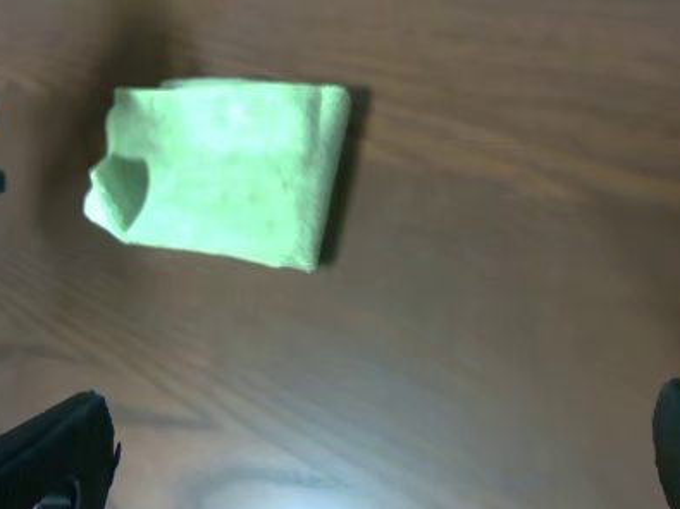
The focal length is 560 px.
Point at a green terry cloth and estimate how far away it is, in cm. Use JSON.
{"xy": [212, 177], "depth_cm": 34.5}
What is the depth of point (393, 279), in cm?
31.5
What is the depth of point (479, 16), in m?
0.357
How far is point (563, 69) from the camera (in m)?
0.324
